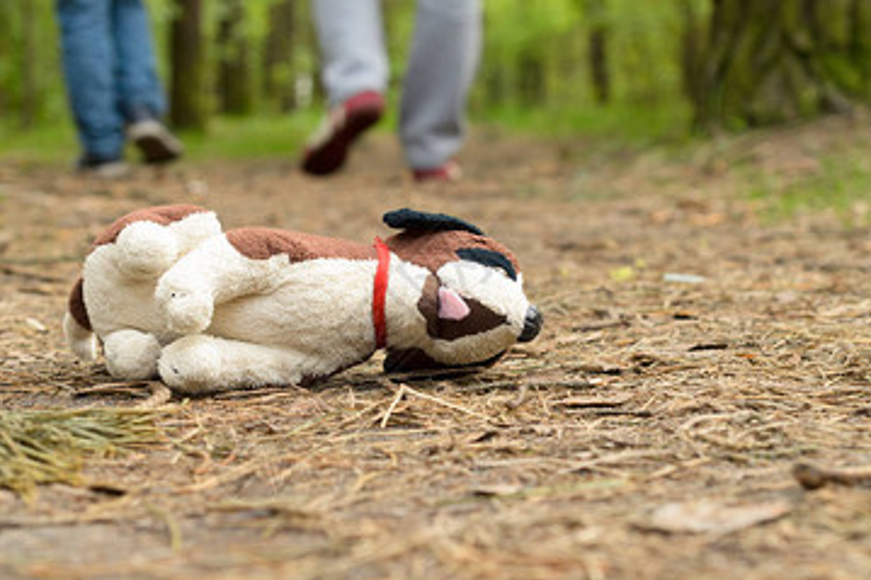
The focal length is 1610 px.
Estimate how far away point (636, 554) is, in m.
1.03
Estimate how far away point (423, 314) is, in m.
1.37
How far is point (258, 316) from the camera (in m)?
1.37
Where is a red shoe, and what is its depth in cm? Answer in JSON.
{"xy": [340, 132], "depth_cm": 306.6}
